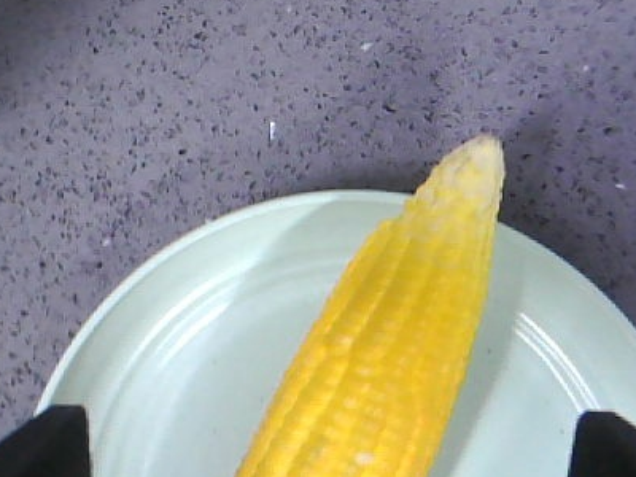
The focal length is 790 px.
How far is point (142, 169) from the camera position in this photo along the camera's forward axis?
0.274 m

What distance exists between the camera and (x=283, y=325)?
0.810 feet

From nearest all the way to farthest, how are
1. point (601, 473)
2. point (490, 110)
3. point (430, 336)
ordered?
point (601, 473), point (430, 336), point (490, 110)

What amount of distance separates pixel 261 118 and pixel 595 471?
0.187 m

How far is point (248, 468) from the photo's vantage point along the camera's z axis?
0.201 m

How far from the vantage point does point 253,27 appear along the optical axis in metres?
0.276

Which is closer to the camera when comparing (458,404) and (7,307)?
(458,404)

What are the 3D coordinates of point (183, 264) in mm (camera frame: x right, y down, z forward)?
(-41, 8, 240)

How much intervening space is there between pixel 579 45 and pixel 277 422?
156 millimetres

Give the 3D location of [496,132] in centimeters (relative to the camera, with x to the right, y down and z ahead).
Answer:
(5.8, -3.4, 25.5)

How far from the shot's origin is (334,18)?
27.2 cm

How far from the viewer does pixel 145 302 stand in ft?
0.794

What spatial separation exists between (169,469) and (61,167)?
0.369ft

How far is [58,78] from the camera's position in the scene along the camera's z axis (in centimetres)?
28.6

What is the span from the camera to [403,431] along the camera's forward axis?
192mm

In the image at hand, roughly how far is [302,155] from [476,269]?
8.7 centimetres

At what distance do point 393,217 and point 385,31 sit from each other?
0.074 m

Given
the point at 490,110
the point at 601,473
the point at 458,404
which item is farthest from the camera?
the point at 490,110

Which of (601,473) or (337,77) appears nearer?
(601,473)

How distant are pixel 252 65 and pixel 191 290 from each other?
8.3 centimetres

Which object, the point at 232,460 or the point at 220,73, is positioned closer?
the point at 232,460

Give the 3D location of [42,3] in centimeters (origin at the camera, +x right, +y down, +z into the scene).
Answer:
(-10.1, -8.6, 29.3)

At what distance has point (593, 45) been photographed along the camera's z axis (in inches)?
10.02
